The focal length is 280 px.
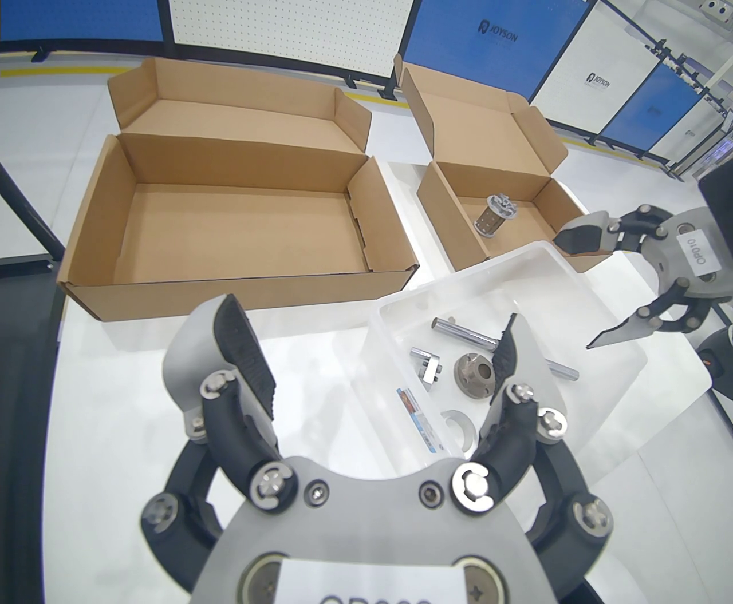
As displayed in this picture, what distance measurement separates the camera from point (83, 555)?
0.557 ft

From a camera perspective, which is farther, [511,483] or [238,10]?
[238,10]

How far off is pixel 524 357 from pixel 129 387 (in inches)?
12.09

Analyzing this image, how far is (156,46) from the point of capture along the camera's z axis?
132.2cm

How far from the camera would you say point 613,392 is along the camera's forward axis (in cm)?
30.4

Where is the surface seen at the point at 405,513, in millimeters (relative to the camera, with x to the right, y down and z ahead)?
(10, 45, 57)

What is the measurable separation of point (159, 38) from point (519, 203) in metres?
1.97

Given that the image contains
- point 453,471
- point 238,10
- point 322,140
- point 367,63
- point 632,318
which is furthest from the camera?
point 367,63

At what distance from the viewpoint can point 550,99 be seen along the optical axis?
2173 mm

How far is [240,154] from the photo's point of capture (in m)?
0.36

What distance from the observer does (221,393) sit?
0.08m

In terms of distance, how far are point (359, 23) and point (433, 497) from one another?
227.2 centimetres

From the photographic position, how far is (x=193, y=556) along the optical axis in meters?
0.06

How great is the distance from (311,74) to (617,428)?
2.22 meters

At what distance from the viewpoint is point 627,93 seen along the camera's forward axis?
2217mm

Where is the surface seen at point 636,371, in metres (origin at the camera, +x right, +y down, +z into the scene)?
(0.314, 0.077, 0.290)

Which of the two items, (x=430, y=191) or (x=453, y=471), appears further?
(x=430, y=191)

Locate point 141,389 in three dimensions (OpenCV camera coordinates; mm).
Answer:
(-198, 78, 239)

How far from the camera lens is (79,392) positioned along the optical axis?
224mm

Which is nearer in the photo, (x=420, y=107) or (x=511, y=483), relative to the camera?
(x=511, y=483)

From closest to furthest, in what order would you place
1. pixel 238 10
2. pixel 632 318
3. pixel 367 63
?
1. pixel 632 318
2. pixel 238 10
3. pixel 367 63

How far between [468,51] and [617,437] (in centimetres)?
245.4

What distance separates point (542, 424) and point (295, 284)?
0.805 feet
